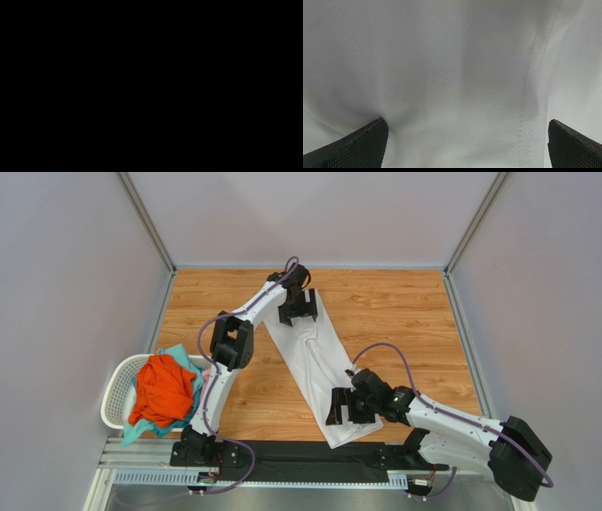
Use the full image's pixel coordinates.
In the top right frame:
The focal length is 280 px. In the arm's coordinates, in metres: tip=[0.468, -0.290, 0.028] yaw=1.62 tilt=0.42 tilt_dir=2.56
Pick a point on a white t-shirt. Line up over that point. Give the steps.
White t-shirt: pixel (382, 27)
Going straight down, the gripper lands at: (466, 123)
Gap right in the picture ≈ -0.035 m
Gap up in the picture ≈ 0.053 m
Picture right, in the arm's axes = (cos(yaw), sin(yaw)) = (cos(1.62), sin(1.62)) = (-0.049, 0.999)
Picture up, in the arm's axes = (-sin(yaw), cos(yaw)) = (-0.999, -0.049)
Move = gap right × picture right + gap up × picture up = -0.035 × (-0.049, 0.999) + 0.053 × (-0.999, -0.049) = (-0.051, -0.038) m
Goal = tip + move = (0.468, -0.290) + (-0.051, -0.038) = (0.417, -0.328) m
Distance to move = √((-0.051)² + (-0.038)²) = 0.064 m
Lined up before the move (within 0.02 m)? 0.064 ≥ 0.02, so no
